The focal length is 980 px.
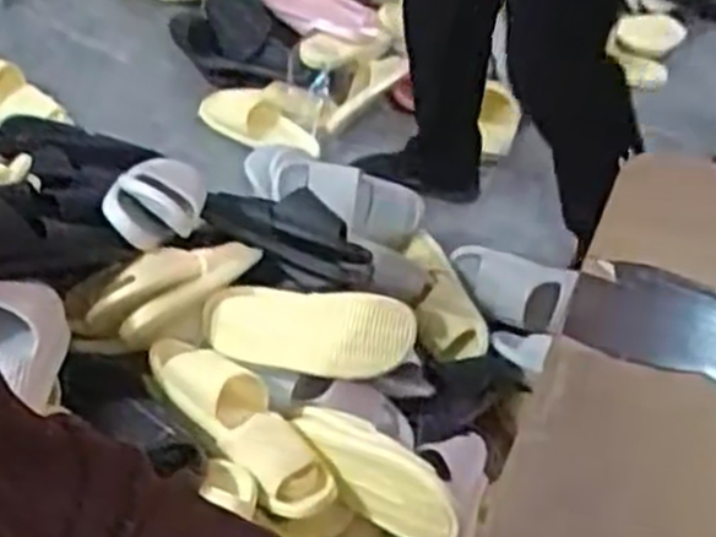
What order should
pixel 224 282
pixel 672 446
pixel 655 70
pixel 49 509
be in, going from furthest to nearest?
pixel 655 70
pixel 224 282
pixel 672 446
pixel 49 509

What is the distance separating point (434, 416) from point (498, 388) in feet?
0.370

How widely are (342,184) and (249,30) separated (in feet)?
1.980

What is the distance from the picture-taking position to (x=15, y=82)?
1.757 meters

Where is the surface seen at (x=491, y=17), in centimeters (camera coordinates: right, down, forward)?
(26.1, -49.8, 197.3)

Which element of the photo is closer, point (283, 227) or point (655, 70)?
point (283, 227)

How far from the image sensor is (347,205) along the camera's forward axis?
1522mm

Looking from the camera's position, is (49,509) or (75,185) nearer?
(49,509)

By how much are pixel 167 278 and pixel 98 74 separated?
0.954 meters

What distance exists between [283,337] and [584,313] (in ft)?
2.266

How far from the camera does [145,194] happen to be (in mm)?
1214

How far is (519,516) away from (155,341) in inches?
31.93

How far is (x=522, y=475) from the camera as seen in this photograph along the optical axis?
47.6 cm

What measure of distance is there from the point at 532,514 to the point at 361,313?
0.800 metres

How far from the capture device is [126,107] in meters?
1.890

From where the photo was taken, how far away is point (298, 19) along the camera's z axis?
1972mm

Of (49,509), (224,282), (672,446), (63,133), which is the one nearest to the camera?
(49,509)

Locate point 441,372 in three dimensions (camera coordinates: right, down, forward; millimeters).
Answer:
(122, 153, 1477)

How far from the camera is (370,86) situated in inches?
76.87

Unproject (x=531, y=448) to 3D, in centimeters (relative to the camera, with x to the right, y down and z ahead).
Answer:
(8.2, 8.6, 48.8)

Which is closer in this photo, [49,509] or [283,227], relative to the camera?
[49,509]

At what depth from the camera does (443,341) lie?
1.509m

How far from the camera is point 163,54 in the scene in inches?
82.50
